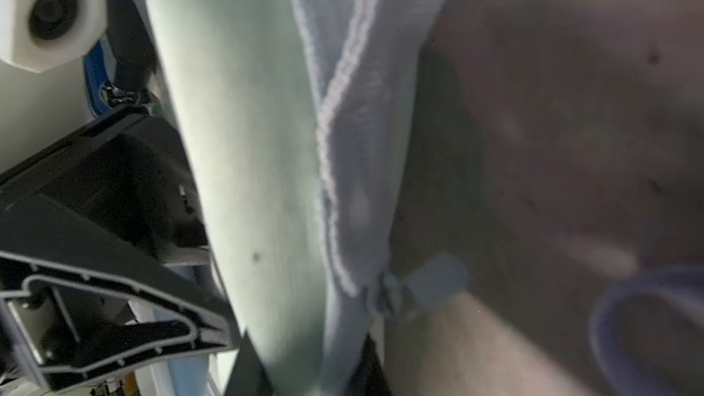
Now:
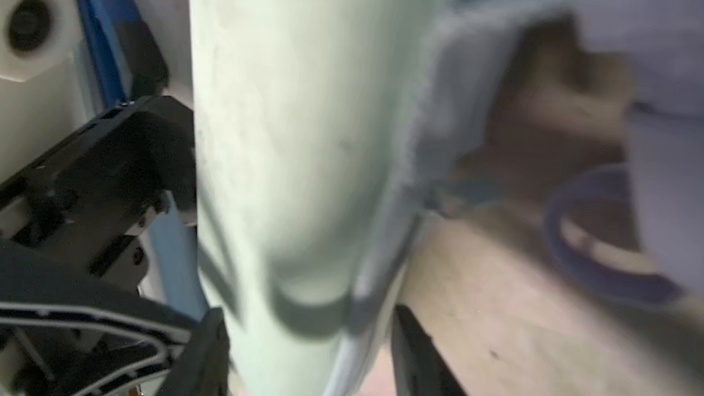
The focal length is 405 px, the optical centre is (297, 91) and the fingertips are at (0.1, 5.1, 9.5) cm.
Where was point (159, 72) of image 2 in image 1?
[146, 58]
